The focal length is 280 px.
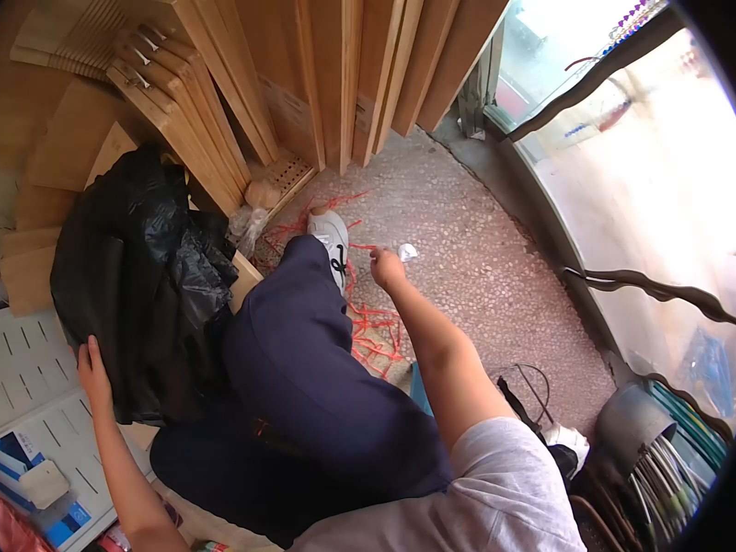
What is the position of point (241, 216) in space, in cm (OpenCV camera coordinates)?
(-26.0, -12.4, 53.8)

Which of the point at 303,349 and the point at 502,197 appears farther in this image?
the point at 502,197

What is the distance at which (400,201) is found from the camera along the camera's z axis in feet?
2.30

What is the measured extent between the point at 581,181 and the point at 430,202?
38.8cm

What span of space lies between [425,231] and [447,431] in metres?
0.53

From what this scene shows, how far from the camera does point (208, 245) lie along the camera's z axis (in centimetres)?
33.6

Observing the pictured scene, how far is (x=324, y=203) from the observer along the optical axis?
0.71 m

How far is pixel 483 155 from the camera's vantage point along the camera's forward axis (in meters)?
0.65

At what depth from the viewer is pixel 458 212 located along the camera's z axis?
689 millimetres

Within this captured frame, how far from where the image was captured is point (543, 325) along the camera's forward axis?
2.350 feet

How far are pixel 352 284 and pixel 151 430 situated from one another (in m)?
0.69

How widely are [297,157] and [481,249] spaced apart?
50.2 cm

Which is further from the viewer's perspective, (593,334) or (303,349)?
(593,334)

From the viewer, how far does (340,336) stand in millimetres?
369

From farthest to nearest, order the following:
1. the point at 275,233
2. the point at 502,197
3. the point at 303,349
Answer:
the point at 275,233 > the point at 502,197 > the point at 303,349

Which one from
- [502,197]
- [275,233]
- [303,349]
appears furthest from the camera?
[275,233]

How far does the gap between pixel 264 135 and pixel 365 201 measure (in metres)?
0.33

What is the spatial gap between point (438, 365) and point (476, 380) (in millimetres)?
69

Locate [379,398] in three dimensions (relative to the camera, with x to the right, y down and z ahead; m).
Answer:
(0.018, 0.155, 0.336)

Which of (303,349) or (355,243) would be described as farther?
(355,243)

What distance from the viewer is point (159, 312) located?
0.939ft

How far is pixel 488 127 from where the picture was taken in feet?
2.03

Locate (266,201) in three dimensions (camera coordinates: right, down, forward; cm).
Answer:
(-19.4, -14.5, 50.9)
